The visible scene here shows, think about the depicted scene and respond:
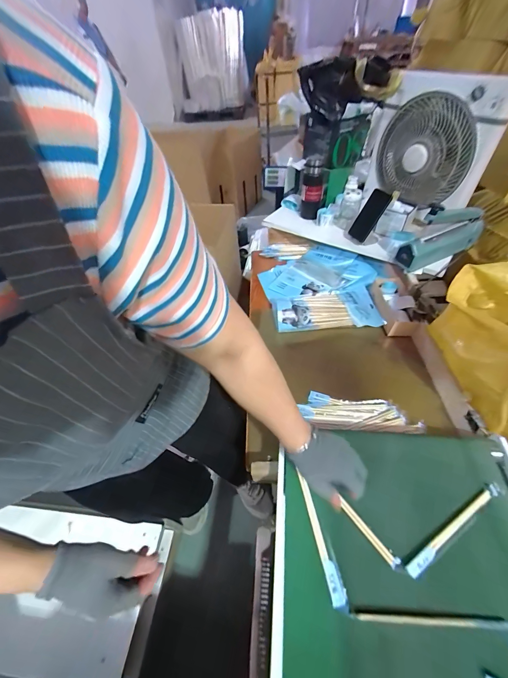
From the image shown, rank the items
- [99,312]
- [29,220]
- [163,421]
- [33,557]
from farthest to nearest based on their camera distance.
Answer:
[163,421] > [33,557] > [99,312] > [29,220]

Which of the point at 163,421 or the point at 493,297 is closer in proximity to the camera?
the point at 163,421

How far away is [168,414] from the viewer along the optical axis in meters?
0.449

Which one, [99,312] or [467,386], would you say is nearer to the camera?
[99,312]

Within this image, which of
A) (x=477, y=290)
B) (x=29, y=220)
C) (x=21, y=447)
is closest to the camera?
(x=29, y=220)

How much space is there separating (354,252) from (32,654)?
140.2 centimetres

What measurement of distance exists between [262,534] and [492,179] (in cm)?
162.2

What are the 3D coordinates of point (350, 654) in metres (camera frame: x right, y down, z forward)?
(0.146, 0.480, 0.423)

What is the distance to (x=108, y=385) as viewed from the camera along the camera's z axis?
0.639ft

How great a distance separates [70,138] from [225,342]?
21.0 cm

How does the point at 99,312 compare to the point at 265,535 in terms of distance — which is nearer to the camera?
the point at 99,312

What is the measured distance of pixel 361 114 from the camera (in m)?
0.936

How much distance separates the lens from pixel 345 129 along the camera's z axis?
3.122 feet

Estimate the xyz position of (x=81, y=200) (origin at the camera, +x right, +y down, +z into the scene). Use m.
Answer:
(-0.080, -0.064, 0.128)

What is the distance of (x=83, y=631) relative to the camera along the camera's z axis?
2.194 ft

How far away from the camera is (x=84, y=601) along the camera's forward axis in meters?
0.322

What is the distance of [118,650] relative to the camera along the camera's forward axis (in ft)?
2.134

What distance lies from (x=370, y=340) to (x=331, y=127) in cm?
72.3

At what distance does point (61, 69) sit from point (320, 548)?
56.8cm

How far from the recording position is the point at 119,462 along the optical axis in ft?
1.332

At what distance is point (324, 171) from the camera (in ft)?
3.495

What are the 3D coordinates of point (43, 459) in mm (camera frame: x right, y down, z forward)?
(-147, 84, 194)

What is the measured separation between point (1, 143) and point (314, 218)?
1128mm
